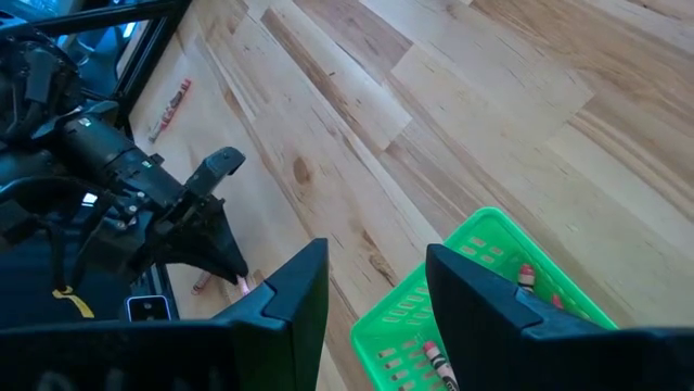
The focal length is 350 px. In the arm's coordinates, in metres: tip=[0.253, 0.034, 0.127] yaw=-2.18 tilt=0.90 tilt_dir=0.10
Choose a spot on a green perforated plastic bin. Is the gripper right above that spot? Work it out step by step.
Green perforated plastic bin: at (392, 332)
Going straight down, the gripper lands at: (516, 275)
Offset right in the picture: about -0.069 m
Offset up in the picture: about -0.035 m
Picture right, in the arm's axes = (cos(yaw), sin(yaw)) = (cos(-2.18), sin(-2.18)) = (-0.572, -0.820)
Picture up, in the arm's axes = (-sin(yaw), cos(yaw)) = (0.820, -0.572)
Move = offset right * picture right + offset up * picture up = -0.069 * (-0.572, -0.820) + (-0.035) * (0.820, -0.572) = (0.011, 0.077) m
Target = tip + move = (0.253, 0.034) + (0.011, 0.077) = (0.264, 0.111) m
Distance to move = sqrt(0.011^2 + 0.077^2) = 0.078 m
Lined up (within 0.02 m)? 0.078 >= 0.02, so no
